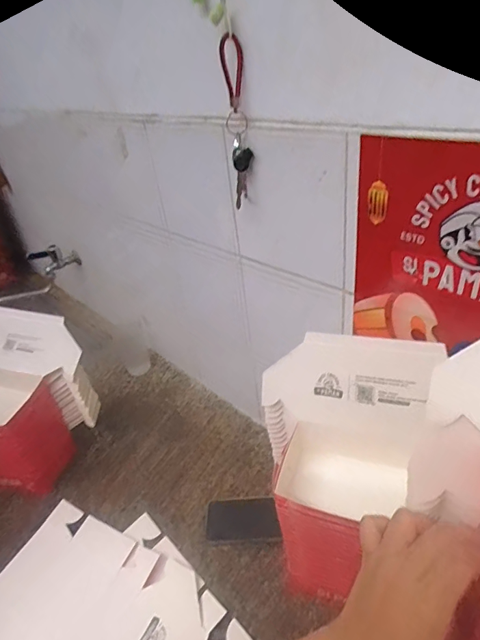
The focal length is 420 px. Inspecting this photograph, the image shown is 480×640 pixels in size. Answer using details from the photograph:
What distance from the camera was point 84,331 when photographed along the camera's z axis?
129.9 centimetres

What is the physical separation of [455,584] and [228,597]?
1.436 feet

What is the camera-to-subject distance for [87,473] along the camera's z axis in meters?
0.840

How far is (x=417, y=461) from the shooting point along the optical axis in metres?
0.362

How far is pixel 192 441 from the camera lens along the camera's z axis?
891 millimetres

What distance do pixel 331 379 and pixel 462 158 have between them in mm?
293

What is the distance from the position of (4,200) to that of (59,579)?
4.150 ft

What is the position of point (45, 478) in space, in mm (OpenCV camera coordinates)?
(-381, 310, 823)

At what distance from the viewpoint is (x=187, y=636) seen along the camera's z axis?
0.588 metres

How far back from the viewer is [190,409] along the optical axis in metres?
0.960

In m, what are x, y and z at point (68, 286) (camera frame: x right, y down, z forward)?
(-0.517, -0.102, 1.262)

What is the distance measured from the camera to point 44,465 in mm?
824

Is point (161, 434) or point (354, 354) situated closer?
point (354, 354)

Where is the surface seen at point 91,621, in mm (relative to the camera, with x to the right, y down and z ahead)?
(-216, 440, 614)

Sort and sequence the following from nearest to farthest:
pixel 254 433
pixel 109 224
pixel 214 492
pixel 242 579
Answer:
pixel 242 579
pixel 214 492
pixel 254 433
pixel 109 224

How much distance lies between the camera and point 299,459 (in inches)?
22.35

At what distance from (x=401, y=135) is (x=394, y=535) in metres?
0.367

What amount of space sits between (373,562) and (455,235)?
1.034 ft

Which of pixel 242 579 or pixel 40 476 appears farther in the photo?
pixel 40 476

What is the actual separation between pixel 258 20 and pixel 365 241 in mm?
271

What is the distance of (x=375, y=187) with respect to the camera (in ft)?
1.512

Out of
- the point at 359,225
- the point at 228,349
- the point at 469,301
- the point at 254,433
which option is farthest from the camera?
the point at 228,349
